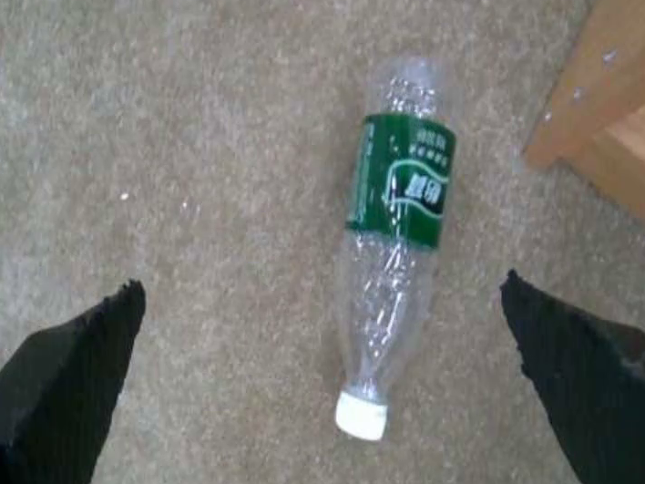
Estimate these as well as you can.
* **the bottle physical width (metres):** 0.059
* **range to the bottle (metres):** 0.275
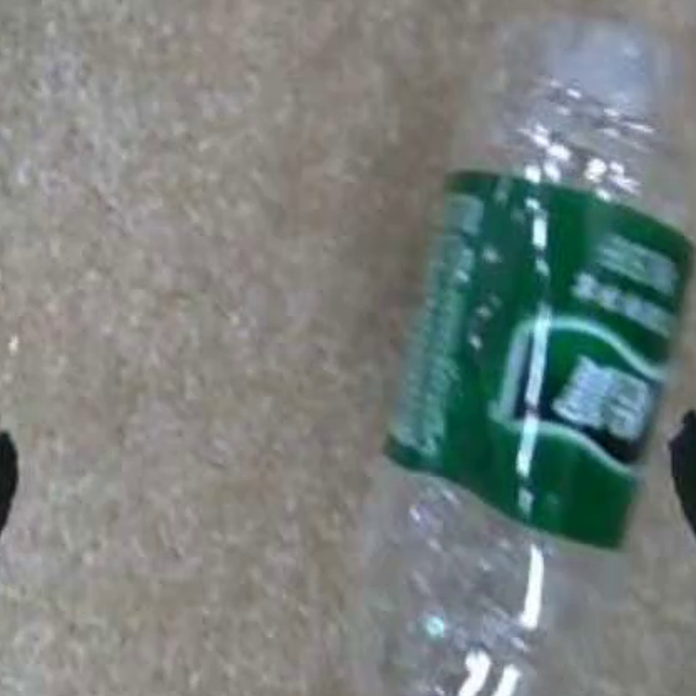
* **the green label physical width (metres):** 0.057
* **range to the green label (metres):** 0.179
